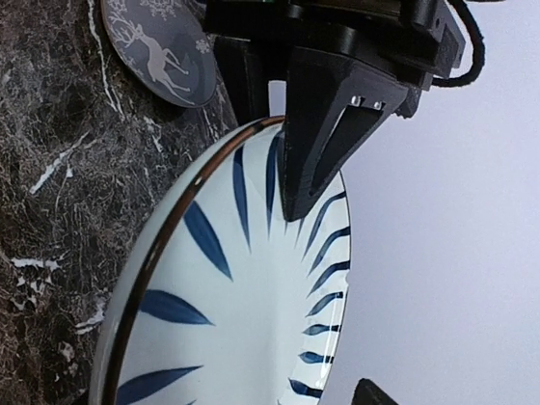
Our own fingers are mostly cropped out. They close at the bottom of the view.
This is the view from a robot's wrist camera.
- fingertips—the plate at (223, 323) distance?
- 3.1 cm
